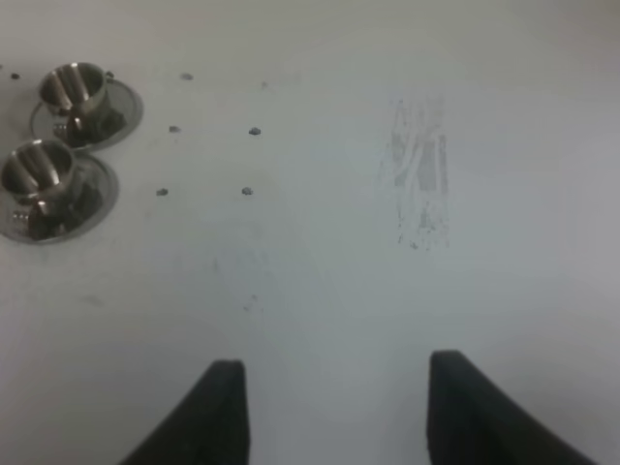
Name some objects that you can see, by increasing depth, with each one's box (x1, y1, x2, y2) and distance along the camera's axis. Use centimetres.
- stainless steel cup: [0, 140, 80, 219], 45.9 cm
- metal saucer: [0, 154, 118, 244], 46.4 cm
- stainless steel cup: [39, 63, 108, 117], 51.3 cm
- metal saucer: [30, 78, 143, 151], 52.7 cm

